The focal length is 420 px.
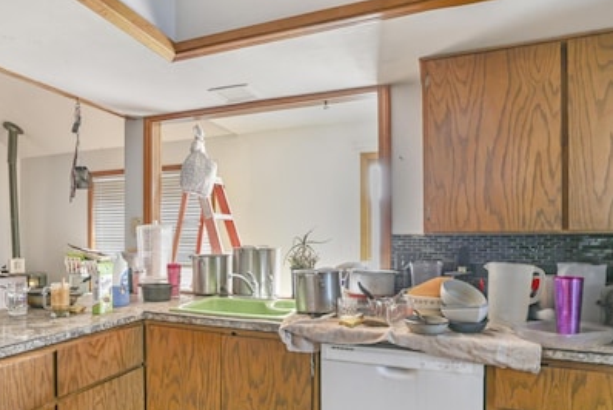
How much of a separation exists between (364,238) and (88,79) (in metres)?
2.67

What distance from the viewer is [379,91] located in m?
2.53

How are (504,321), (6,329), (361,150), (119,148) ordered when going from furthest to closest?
(119,148), (361,150), (504,321), (6,329)

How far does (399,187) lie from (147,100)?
1.63 metres

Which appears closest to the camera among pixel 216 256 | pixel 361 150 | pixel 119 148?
pixel 216 256

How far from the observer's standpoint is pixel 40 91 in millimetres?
4154

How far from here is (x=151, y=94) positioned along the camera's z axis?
97.8 inches

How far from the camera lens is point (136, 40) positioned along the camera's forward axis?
180cm

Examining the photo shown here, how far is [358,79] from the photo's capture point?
7.96 ft

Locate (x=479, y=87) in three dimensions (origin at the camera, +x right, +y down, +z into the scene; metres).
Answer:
(0.72, -0.49, 2.01)

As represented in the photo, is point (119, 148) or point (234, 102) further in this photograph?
point (119, 148)

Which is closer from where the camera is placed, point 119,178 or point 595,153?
point 595,153

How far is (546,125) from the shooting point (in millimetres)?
1916

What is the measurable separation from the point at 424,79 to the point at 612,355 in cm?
131

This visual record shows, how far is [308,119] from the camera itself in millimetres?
4018

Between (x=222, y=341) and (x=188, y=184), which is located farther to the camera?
(x=188, y=184)

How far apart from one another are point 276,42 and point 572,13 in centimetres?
110

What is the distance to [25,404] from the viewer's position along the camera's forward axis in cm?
126

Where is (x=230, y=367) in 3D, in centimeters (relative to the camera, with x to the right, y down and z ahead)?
(-35, 75, 180)

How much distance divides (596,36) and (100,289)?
2.34 metres

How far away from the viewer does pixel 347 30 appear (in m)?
1.85

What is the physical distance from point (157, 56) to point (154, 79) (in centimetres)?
31

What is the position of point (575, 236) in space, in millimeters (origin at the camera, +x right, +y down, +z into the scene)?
(1194, 164, 2112)
